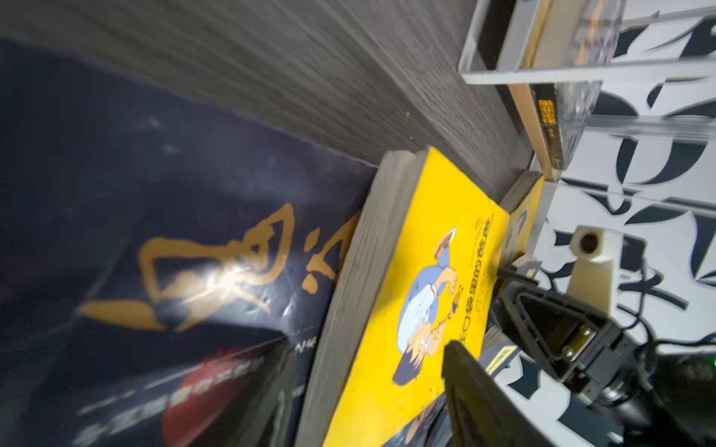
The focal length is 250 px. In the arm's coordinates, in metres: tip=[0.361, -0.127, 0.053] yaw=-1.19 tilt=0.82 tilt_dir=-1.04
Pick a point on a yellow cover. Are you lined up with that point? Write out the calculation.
Yellow cover: at (456, 222)
Spot straight below the gripper: (354, 348)
Offset right in the image ≈ 0.071 m
Offset up in the image ≈ 0.030 m
Image right, in the arm's axes = (cos(yaw), sin(yaw)) = (cos(-1.19), sin(-1.19)) = (0.372, -0.928)
Image up, in the arm's axes = (-sin(yaw), cos(yaw)) = (0.928, 0.372)
Move = offset right × image right + offset up × image up = 0.071 × (0.372, -0.928) + 0.030 × (0.928, 0.372) = (0.054, -0.055) m
New position = tip + move = (0.361, -0.127) + (0.054, -0.055) = (0.415, -0.182) m
Distance to move = √(0.054² + (-0.055)²) = 0.077 m
Lined up (within 0.02 m)? 0.077 ≥ 0.02, so no
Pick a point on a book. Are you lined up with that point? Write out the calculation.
Book: at (416, 281)
Spot straight below the gripper: (354, 348)
Offset right in the image ≈ 0.036 m
Offset up in the image ≈ 0.012 m
Image right, in the arm's axes = (cos(yaw), sin(yaw)) = (cos(-1.19), sin(-1.19)) = (0.372, -0.928)
Image up, in the arm's axes = (-sin(yaw), cos(yaw)) = (0.928, 0.372)
Move = offset right × image right + offset up × image up = 0.036 × (0.372, -0.928) + 0.012 × (0.928, 0.372) = (0.025, -0.029) m
New position = tip + move = (0.361, -0.127) + (0.025, -0.029) = (0.386, -0.156) m
Distance to move = √(0.025² + (-0.029)²) = 0.038 m
Lined up (within 0.02 m)? 0.038 ≥ 0.02, so no
